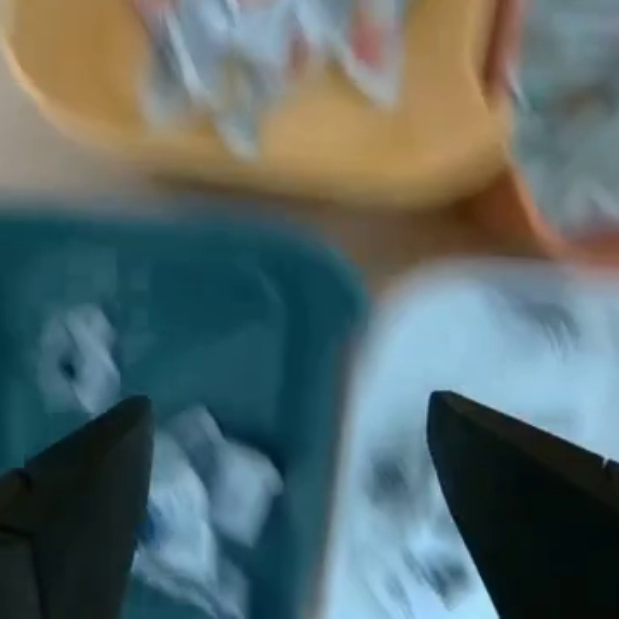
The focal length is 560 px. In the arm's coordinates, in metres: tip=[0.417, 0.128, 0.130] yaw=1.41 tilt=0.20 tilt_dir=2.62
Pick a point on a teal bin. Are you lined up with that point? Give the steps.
Teal bin: pixel (227, 298)
Going straight down, the gripper lands at: (239, 311)
Offset right in the image ≈ -0.004 m
Offset up in the image ≈ 0.005 m
Image right, in the arm's axes = (cos(yaw), sin(yaw)) = (cos(1.41), sin(1.41)) = (0.160, 0.987)
Image up, in the arm's axes = (-sin(yaw), cos(yaw)) = (-0.987, 0.160)
Move = offset right · image right + offset up · image up = -0.004 · (0.160, 0.987) + 0.005 · (-0.987, 0.160) = (-0.006, -0.003) m
New position = tip + move = (0.417, 0.128) + (-0.006, -0.003) = (0.411, 0.125) m
Length of the move = √((-0.006)² + (-0.003)²) = 0.007 m
Lined up (within 0.02 m)? 0.007 < 0.02, so yes
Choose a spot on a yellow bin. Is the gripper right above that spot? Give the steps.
Yellow bin: pixel (79, 59)
Going straight down, the gripper lands at: (239, 311)
Offset right in the image ≈ -0.057 m
Offset up in the image ≈ 0.094 m
Image right, in the arm's axes = (cos(yaw), sin(yaw)) = (cos(1.41), sin(1.41)) = (0.160, 0.987)
Image up, in the arm's axes = (-sin(yaw), cos(yaw)) = (-0.987, 0.160)
Move = offset right · image right + offset up · image up = -0.057 · (0.160, 0.987) + 0.094 · (-0.987, 0.160) = (-0.102, -0.041) m
New position = tip + move = (0.417, 0.128) + (-0.102, -0.041) = (0.315, 0.087) m
Length of the move = √((-0.102)² + (-0.041)²) = 0.110 m
Lined up (within 0.02 m)? 0.110 ≥ 0.02, so no
